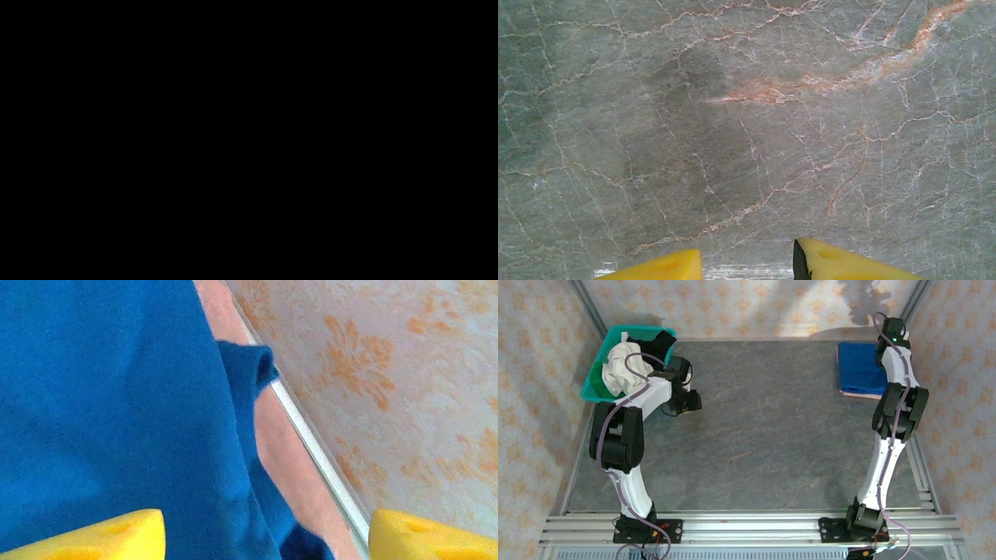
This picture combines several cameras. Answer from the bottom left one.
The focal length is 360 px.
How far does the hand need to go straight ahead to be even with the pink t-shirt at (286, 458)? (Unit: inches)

3.5 inches

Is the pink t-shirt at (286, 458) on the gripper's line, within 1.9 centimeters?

no

